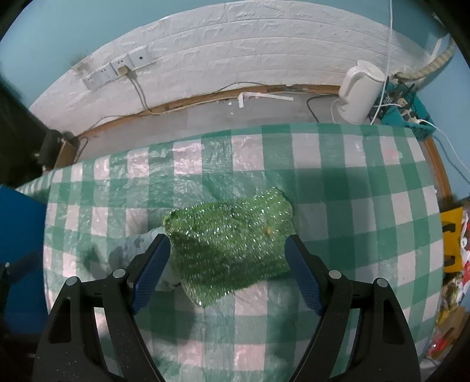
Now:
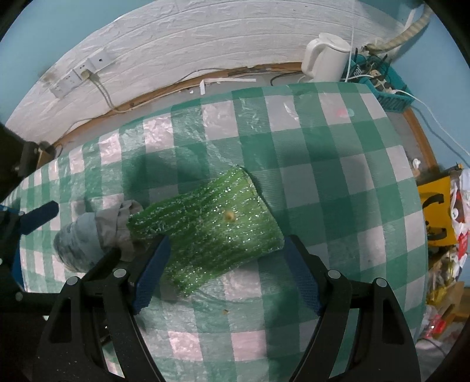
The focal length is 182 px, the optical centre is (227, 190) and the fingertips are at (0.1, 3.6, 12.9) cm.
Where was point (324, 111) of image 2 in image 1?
[382, 152]
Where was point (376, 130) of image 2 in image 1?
[416, 171]
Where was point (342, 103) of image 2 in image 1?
[394, 146]
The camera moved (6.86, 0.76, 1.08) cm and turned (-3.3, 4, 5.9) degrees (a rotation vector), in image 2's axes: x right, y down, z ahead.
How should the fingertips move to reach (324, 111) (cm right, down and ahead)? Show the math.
Same point in image 1: (382, 152)
Lens distortion: too large to triangulate
Depth ≈ 15.0 cm
Right of the camera ≈ 9.6 cm
Down from the camera ≈ -7.9 cm
Offset = (right, down, depth) - fingertips = (9.6, -7.9, 15.0) - (0.1, 3.6, 12.9) = (9.5, -11.5, 2.1) cm
Between the fingers? no
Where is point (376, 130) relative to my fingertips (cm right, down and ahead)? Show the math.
Same point in image 1: (416, 171)
Lens distortion: too large to triangulate
Depth ≈ 13.4 cm
Right of the camera ≈ 15.6 cm
Down from the camera ≈ -6.3 cm
Offset = (right, down, depth) - fingertips = (15.6, -6.3, 13.4) - (0.1, 3.6, 12.9) = (15.5, -9.9, 0.5) cm
Between the fingers? no
